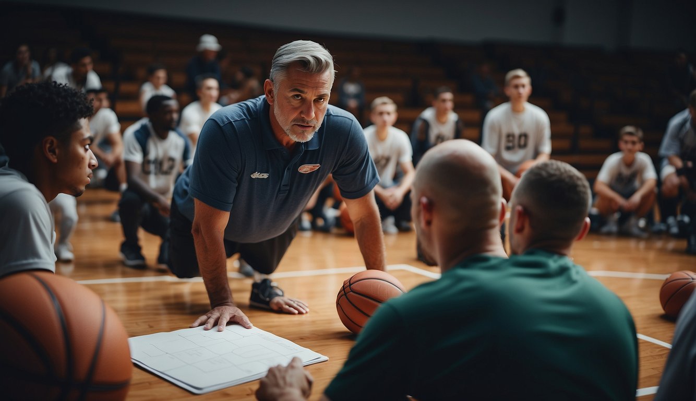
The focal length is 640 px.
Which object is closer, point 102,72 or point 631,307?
point 631,307

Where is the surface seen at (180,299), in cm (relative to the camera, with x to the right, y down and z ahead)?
(-95, 56, 363)

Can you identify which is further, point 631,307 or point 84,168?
point 631,307

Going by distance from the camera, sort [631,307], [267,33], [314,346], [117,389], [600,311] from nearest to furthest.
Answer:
[600,311] → [117,389] → [314,346] → [631,307] → [267,33]

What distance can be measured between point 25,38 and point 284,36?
4.55m

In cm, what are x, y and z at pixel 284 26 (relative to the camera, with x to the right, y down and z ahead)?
(-123, -335, 1235)

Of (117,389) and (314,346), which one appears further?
(314,346)

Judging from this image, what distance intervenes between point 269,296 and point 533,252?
6.94 ft

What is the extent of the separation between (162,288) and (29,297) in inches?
86.0

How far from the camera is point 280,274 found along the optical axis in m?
4.39

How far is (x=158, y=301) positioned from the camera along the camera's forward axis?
3.60 metres

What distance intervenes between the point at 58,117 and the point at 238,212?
119 cm

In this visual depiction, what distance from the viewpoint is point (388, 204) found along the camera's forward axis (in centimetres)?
624

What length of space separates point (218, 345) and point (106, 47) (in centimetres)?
885

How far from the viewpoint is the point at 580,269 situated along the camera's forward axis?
1.55 meters

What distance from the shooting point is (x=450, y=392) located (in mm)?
1438

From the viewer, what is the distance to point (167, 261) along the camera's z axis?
398 centimetres

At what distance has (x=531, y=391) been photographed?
1382 mm

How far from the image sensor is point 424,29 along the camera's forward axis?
13.7 metres

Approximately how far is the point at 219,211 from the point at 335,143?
2.04 ft

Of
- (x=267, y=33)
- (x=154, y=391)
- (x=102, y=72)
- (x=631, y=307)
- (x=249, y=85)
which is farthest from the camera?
(x=267, y=33)

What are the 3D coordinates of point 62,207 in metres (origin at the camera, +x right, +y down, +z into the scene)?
(-2.01, 0.05, 4.52)

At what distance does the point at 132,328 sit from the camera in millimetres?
3006
